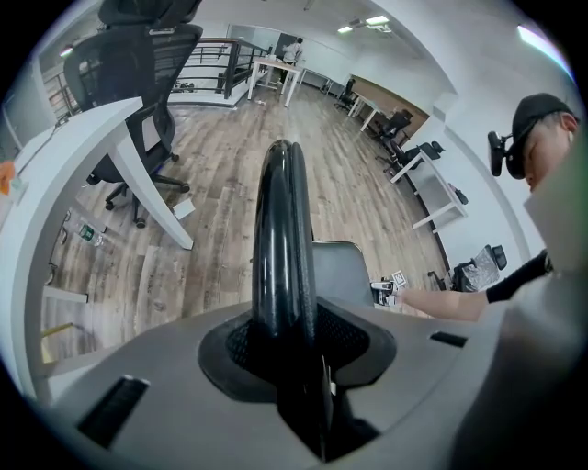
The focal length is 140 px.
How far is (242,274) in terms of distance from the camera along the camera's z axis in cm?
76.9

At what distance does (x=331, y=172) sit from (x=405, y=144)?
2.549 meters

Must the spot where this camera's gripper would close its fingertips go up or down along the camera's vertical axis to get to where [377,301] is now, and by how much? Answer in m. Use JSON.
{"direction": "down", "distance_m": 0.258}

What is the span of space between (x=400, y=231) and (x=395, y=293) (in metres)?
1.370

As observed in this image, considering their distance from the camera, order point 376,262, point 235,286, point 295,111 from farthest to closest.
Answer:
1. point 295,111
2. point 376,262
3. point 235,286

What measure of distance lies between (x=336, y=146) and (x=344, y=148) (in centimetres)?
16.5

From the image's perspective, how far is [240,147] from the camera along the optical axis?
1196 mm

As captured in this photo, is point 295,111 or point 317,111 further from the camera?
point 317,111

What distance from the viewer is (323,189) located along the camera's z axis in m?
1.311

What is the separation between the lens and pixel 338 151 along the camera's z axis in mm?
1804

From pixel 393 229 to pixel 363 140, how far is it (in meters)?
2.262

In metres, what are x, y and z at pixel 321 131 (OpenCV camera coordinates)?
(0.461, -1.690, 1.955)

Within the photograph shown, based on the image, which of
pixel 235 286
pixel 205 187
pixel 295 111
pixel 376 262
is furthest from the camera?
pixel 295 111

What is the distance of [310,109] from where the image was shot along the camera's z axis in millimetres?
2376

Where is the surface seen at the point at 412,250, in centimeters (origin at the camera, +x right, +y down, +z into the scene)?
(154.4, 19.8, 146.6)

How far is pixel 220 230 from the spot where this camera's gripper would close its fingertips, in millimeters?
859

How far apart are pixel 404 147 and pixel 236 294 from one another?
3.953m

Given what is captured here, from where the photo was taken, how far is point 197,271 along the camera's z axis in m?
0.689

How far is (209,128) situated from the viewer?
1.203 meters

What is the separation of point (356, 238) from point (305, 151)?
3.823 feet

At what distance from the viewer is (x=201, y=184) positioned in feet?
2.981

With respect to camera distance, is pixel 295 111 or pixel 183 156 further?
pixel 295 111

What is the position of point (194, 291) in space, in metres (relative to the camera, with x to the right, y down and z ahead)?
(-0.540, 0.312, 0.642)

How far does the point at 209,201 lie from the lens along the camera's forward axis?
879 mm

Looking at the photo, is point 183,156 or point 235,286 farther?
point 183,156

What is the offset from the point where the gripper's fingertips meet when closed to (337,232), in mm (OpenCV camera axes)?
(367, -71, 1029)

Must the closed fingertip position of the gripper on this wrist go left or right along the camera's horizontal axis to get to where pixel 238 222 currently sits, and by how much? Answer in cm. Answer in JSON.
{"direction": "left", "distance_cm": 36.9}
